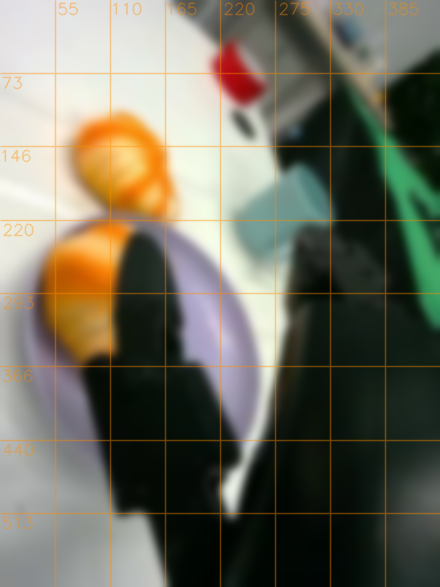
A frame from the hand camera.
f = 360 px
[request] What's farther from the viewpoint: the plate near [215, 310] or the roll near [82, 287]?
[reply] The plate is the farther one.
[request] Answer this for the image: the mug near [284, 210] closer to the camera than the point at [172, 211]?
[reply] nope
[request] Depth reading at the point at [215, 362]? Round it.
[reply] Its depth is about 29 cm.
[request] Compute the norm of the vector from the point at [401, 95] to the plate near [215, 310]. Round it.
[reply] My estimate is 378 cm.
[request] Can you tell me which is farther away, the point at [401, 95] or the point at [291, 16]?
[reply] The point at [401, 95], I'd say.
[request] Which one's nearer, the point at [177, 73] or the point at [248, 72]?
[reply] The point at [177, 73], I think.
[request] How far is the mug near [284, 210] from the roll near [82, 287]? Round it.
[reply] Looks like 26 cm.
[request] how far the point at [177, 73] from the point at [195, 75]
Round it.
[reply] It comes to 5 cm.
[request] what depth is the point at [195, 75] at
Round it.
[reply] The camera is 52 cm from the point at [195, 75].
